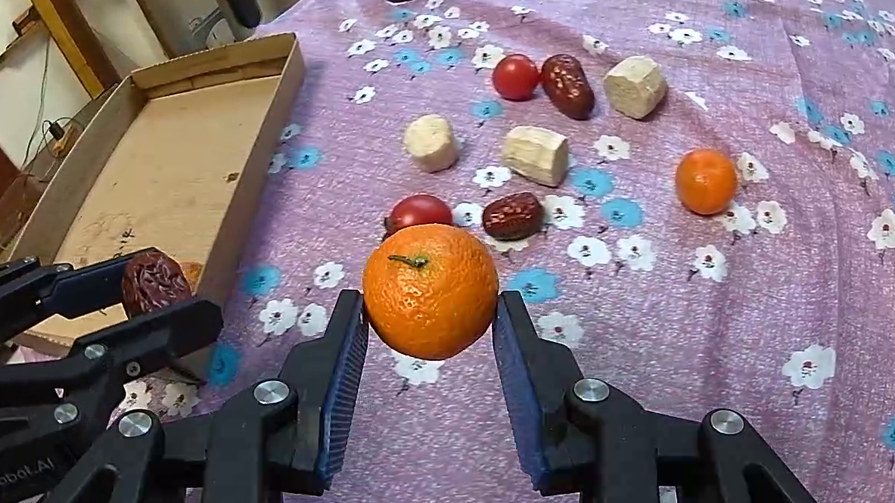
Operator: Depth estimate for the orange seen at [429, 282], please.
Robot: 0.109 m, roughly.
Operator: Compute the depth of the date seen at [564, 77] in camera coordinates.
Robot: 0.278 m or so.
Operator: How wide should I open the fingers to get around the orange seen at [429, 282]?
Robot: I'd say 0.034 m.
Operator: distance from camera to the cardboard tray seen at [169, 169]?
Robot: I'd estimate 0.342 m.
